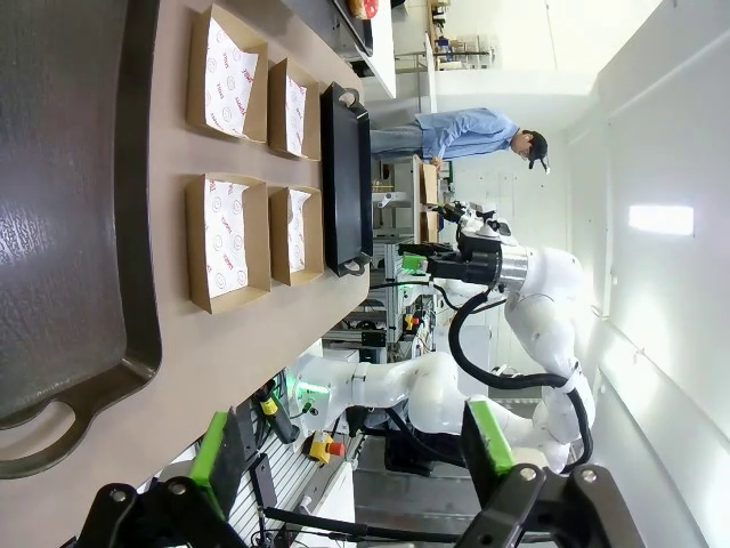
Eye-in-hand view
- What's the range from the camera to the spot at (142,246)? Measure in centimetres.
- 30.7 centimetres
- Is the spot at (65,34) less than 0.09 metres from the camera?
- no
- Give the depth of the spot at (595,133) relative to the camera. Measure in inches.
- 151.4 inches
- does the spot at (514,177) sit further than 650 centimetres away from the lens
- no
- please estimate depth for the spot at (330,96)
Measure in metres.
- 0.752 metres
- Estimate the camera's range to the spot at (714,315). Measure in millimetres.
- 1927 millimetres
